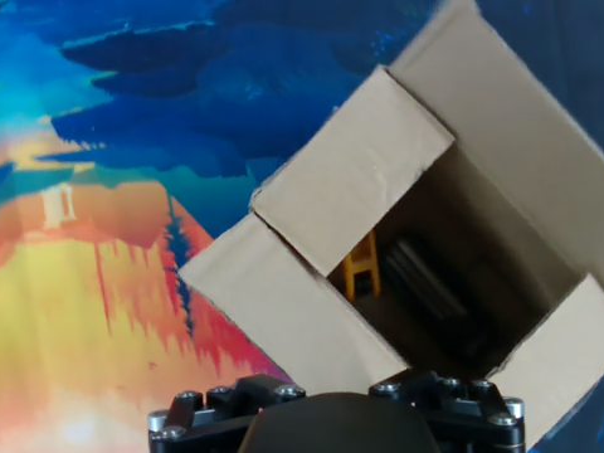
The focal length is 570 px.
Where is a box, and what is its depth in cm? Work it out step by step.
Pixel: (452, 156)
Edges: (319, 131), (568, 408)
Apparent span = sqrt((568 - 319)**2 + (408 - 131)**2) = 372 px
True span ~ 20.5 cm
Distance = focal length * true span / apparent span = 570 * 20.5 / 372 = 31.4 cm
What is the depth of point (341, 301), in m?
0.302
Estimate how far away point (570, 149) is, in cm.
27.5
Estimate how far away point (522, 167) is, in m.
0.294
